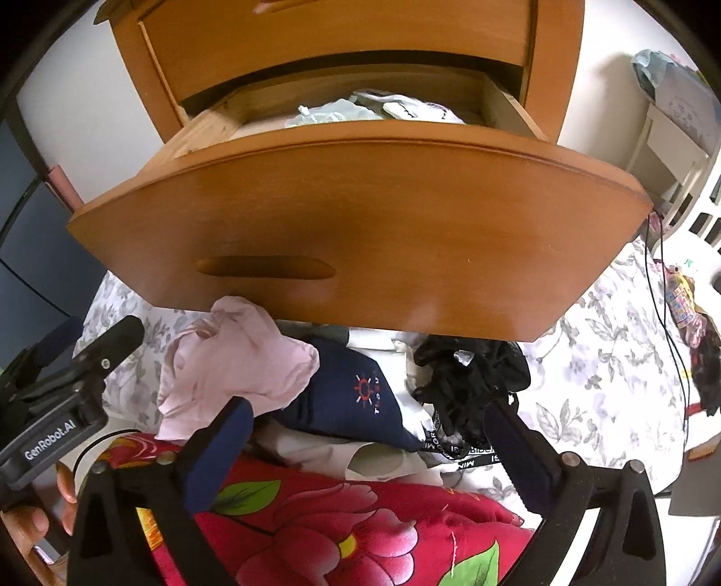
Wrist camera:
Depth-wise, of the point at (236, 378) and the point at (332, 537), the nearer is the point at (332, 537).
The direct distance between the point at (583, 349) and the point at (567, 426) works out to 10.9 cm.
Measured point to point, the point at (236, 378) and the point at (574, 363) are 37.4 cm apart.
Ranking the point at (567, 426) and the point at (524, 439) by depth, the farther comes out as the point at (567, 426).
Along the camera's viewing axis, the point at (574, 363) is 28.2 cm out.
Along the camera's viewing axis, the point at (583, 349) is 28.7 cm out.
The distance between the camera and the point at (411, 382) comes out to 28.5 cm.
